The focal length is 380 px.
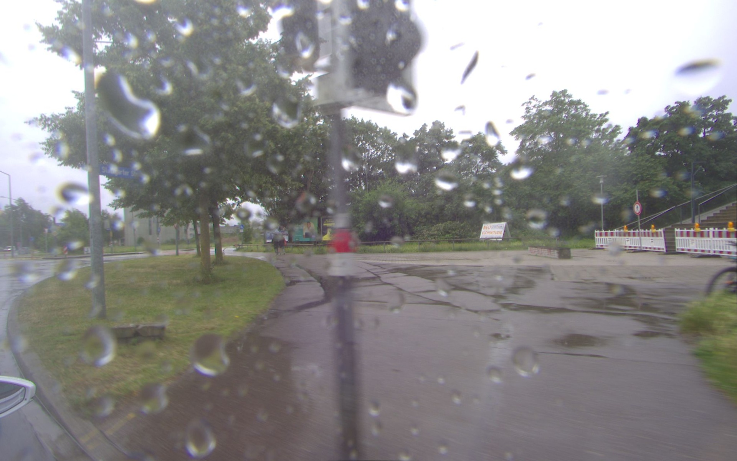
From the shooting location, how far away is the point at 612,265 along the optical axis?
13076 millimetres

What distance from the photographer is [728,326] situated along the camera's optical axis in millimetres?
4734

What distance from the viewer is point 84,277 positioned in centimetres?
1359

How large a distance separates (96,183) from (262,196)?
44.4 ft

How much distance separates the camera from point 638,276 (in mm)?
10192

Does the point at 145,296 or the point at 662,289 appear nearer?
the point at 662,289

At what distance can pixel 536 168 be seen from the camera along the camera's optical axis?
137ft

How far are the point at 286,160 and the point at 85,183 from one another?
202 inches

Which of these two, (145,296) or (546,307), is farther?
(145,296)

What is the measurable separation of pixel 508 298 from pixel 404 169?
41126 mm

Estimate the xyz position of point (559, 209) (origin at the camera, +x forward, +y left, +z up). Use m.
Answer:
(39.32, -19.87, 2.78)

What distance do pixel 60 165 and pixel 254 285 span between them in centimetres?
702

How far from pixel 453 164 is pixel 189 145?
3813 cm

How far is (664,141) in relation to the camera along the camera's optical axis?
33.5m

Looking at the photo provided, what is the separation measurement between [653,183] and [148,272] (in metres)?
38.9

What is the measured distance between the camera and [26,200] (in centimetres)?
7190

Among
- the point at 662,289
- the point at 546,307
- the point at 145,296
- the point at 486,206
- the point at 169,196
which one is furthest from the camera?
the point at 486,206

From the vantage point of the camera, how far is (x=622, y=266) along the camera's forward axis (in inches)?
490

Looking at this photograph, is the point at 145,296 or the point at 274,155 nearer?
the point at 145,296

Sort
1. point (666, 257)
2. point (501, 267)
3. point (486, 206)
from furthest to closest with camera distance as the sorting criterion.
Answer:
point (486, 206) > point (666, 257) > point (501, 267)

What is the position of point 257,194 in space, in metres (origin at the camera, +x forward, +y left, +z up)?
(20.52, 6.07, 2.27)

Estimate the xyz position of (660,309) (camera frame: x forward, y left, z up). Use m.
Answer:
(6.26, -4.84, -1.15)

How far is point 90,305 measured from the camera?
26.7ft
